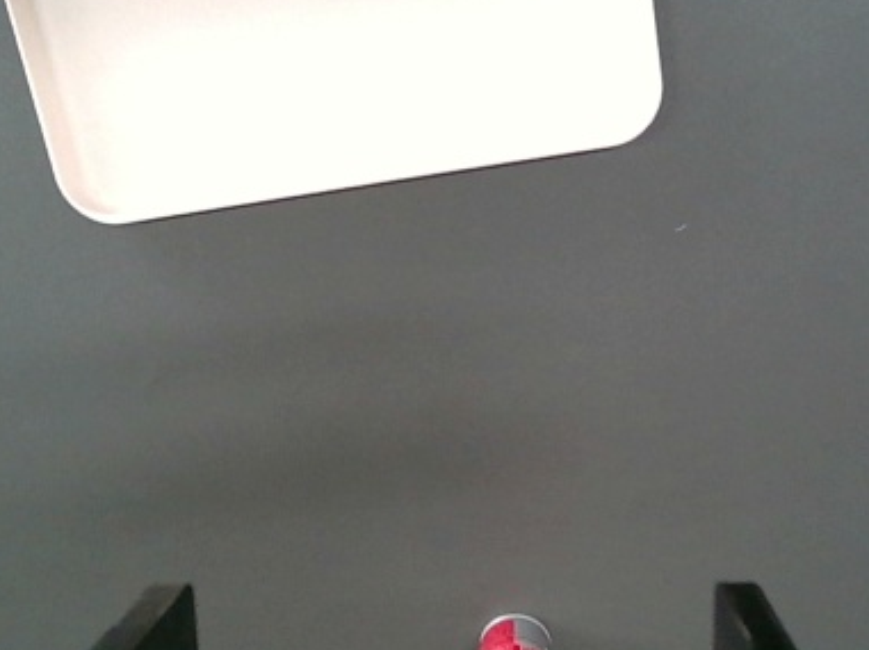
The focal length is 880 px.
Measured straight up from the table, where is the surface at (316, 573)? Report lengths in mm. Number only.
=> 0
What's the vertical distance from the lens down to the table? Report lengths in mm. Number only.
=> 557
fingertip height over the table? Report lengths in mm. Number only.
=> 421
